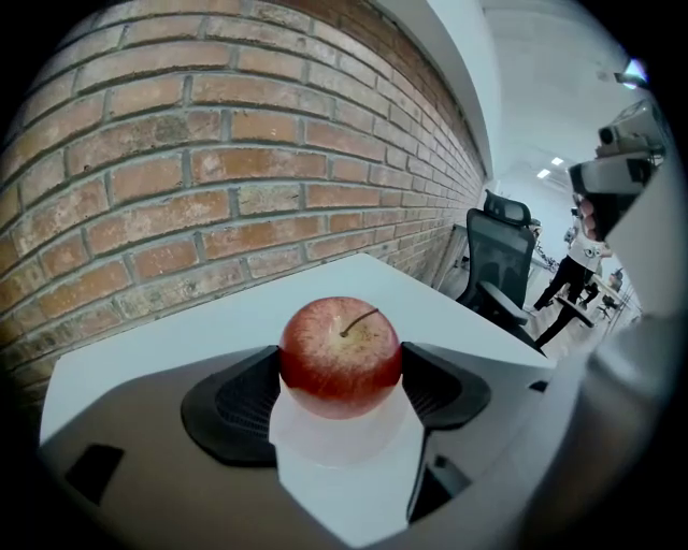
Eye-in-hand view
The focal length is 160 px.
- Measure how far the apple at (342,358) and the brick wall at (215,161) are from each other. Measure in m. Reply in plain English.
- The distance separating the apple at (342,358) and the brick wall at (215,161) is roughly 0.277 m.
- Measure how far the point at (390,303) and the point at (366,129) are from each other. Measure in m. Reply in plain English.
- The distance separating the point at (390,303) and the point at (366,129) is roughly 0.381 m.
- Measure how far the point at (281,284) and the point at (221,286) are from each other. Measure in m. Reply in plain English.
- The distance separating the point at (281,284) and the point at (221,286) is roughly 0.109 m.
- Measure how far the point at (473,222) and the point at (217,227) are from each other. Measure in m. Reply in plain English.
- The distance separating the point at (473,222) and the point at (217,227) is roughly 1.008 m.
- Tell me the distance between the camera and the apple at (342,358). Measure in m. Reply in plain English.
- The distance from the camera to the apple at (342,358) comes out to 0.067 m.
